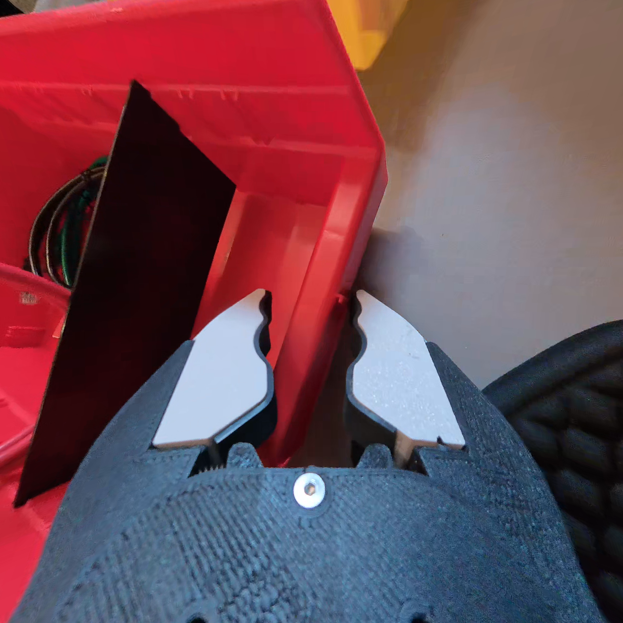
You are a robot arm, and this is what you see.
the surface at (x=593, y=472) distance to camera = 9.8 centimeters
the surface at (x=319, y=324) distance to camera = 10.5 centimeters
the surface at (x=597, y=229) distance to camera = 11.9 centimeters
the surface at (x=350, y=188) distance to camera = 10.4 centimeters
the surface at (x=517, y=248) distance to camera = 13.0 centimeters
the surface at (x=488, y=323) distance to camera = 13.1 centimeters
